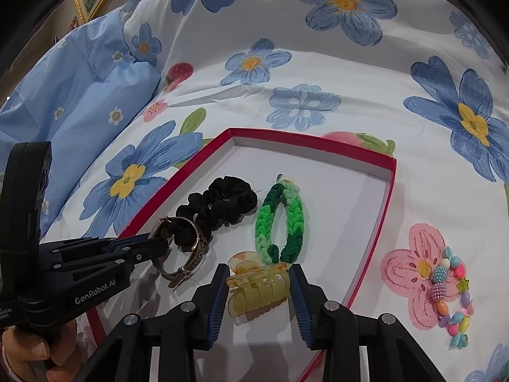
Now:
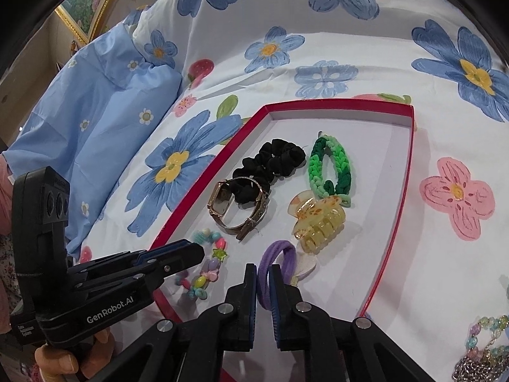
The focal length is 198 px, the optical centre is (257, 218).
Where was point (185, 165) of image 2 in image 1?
[138, 183]
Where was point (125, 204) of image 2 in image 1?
[81, 211]
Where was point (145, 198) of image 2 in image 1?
[98, 210]
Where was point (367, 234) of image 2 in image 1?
hidden
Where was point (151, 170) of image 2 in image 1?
[109, 179]
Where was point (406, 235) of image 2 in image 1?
hidden
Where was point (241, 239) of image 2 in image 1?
[174, 288]
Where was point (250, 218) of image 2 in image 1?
[183, 268]
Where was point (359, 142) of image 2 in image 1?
[322, 193]
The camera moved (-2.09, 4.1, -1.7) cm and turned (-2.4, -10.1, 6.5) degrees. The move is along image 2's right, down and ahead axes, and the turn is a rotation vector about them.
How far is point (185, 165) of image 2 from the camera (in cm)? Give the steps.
In image 1: (138, 183)
Lens distortion: too large to triangulate
Depth ~ 30.9 cm
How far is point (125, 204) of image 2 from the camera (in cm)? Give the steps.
In image 1: (81, 211)
Lens distortion: too large to triangulate
Depth ~ 36.2 cm
